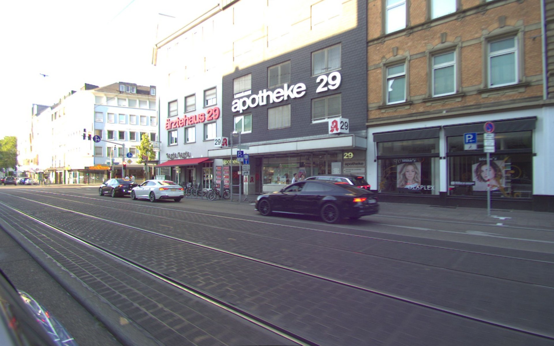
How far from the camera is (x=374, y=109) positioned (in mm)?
16208

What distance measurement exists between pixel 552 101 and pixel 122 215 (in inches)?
668

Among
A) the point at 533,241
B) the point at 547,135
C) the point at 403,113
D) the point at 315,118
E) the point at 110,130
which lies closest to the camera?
the point at 533,241

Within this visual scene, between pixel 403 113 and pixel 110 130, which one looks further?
pixel 110 130

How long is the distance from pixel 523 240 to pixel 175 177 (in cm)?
2959

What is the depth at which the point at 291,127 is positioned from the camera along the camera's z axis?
786 inches

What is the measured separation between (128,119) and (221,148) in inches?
1473

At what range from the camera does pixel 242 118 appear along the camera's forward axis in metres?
23.5

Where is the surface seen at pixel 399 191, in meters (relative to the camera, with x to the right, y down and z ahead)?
(6.92, 1.01, 15.76)

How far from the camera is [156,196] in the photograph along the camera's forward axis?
17103mm

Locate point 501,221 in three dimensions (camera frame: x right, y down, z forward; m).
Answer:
(7.91, 1.64, 9.93)

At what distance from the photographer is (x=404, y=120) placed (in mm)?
14925

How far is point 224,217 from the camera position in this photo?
10.2 metres

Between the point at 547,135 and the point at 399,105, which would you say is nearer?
the point at 547,135

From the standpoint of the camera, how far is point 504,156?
12830 mm

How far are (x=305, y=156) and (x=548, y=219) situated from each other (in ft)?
40.4

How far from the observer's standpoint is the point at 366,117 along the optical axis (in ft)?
53.7

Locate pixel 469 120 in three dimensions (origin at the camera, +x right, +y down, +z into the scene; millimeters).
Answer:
(9045, -2306, 13257)

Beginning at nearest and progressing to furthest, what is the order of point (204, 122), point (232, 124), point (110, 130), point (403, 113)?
point (403, 113)
point (232, 124)
point (204, 122)
point (110, 130)

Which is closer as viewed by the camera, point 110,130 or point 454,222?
point 454,222

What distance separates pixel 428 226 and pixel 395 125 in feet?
25.4

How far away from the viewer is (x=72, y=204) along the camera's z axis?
1510cm

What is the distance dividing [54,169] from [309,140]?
62.8 meters
